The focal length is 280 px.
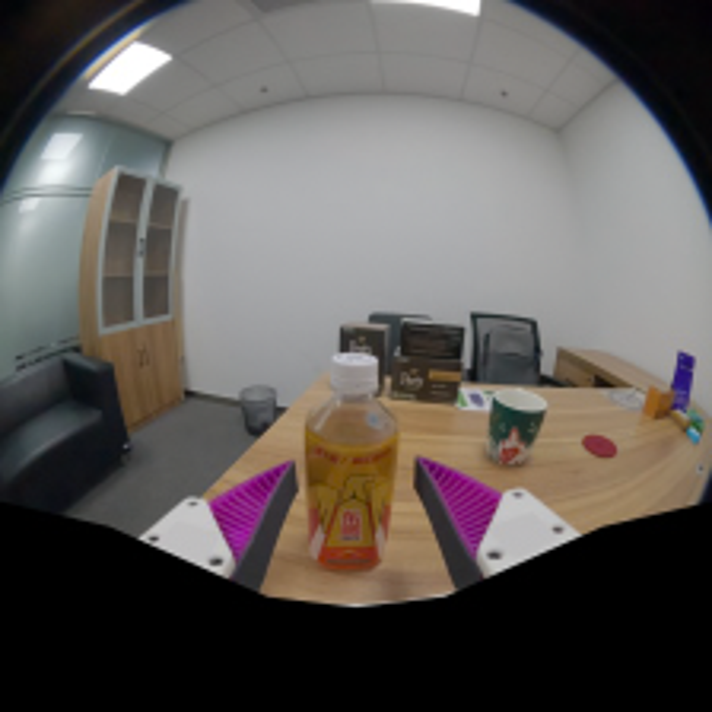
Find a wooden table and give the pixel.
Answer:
[589, 478]

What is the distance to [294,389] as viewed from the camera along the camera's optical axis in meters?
1.941

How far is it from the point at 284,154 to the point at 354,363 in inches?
83.24

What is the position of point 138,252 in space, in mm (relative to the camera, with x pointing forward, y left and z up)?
(1358, 1526, 707)

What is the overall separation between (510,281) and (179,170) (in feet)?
9.525

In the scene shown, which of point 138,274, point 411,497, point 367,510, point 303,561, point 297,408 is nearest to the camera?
point 367,510

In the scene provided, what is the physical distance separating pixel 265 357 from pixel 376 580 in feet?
6.150

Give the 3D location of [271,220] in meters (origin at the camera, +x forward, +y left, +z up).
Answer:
(1.704, 0.596, 0.926)

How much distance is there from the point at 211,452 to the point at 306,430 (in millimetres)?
1595

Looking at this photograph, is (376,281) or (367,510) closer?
(367,510)

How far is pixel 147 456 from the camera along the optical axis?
1212mm

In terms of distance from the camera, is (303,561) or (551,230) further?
(551,230)

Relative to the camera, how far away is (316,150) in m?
1.557

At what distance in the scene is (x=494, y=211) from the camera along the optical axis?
1.508m

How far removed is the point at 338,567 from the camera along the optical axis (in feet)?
0.583

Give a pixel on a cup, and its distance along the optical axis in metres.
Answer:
(516, 424), 0.318 metres

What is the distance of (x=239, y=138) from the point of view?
1.577m

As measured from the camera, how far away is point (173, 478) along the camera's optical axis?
1103mm

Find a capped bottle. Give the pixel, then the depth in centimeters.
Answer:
(351,465), 15.2 centimeters

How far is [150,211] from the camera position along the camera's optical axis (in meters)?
1.357
